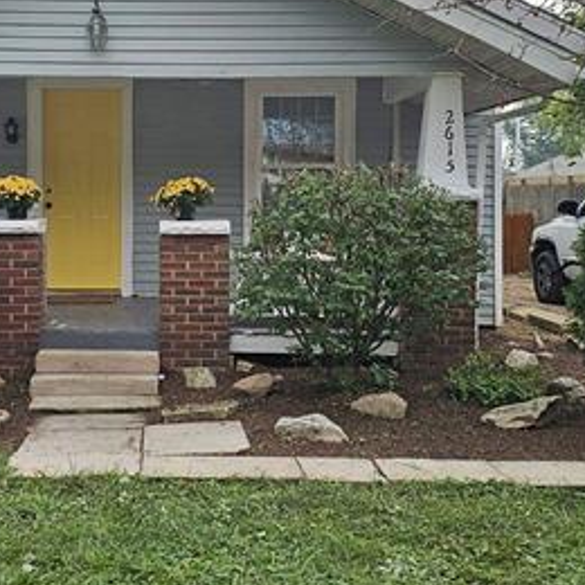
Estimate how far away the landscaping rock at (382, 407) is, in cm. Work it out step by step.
Endpoints: (351, 402), (407, 410)
True size ≈ 38.4 cm
Size in pixels = √((407 - 351)² + (410 - 402)²) = 57 px
Focal length ≈ 800 px
Distance from the camera = focal length × true size / size in pixels = 800 × 38.4 / 57 = 538.9 cm
